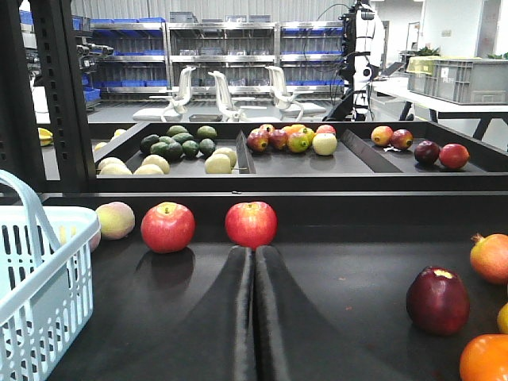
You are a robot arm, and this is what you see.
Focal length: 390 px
Input: In screen terms, is the basket handle up or down from the slotted basket @ (46, 305)?
Output: up
Input: In the camera image, which side of the gripper is the slotted basket @ (46, 305) on: left or right?
Output: left
Input: Determine whether the basket handle must move left or right to become horizontally centred in the image.
Output: right
